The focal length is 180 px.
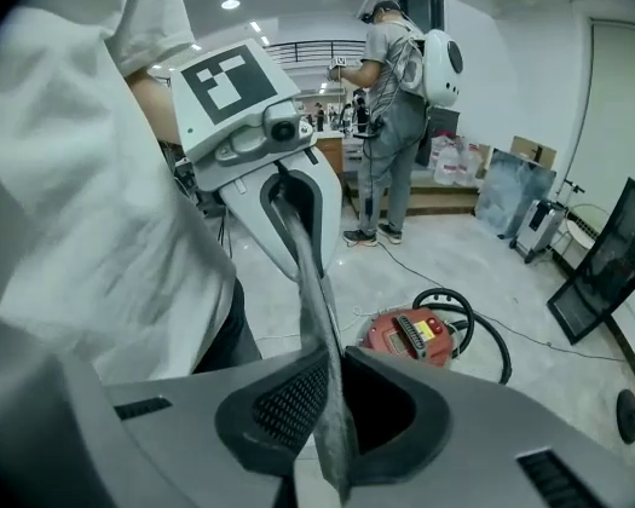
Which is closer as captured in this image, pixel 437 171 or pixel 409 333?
pixel 409 333

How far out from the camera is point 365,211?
1.36 meters

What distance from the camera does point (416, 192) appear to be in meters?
1.99

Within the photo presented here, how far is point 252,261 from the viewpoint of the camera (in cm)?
150.5

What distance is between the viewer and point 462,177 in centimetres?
193.7

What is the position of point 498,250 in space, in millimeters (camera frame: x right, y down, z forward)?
(1709, -38, 1235)

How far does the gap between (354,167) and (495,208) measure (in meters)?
1.92

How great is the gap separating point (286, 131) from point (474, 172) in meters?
3.01

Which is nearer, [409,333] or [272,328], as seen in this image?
[409,333]

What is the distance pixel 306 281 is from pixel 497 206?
2317 mm

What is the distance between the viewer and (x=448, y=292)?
0.76m

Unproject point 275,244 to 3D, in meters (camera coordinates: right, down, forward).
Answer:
(-0.032, -0.007, 0.134)

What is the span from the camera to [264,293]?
124.1 cm

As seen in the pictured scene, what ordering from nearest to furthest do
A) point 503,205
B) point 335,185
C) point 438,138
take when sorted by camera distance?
point 335,185 → point 503,205 → point 438,138

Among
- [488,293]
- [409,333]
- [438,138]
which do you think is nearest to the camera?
[409,333]

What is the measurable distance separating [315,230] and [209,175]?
89mm

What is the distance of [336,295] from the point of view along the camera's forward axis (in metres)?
1.14

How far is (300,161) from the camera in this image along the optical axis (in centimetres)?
13.7

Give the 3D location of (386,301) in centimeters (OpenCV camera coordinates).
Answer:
(42.7, 30.0, 105.6)

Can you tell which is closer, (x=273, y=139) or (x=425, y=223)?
(x=273, y=139)

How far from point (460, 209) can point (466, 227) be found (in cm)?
34.8

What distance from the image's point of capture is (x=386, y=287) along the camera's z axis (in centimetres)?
113.9

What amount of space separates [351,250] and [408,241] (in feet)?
1.74
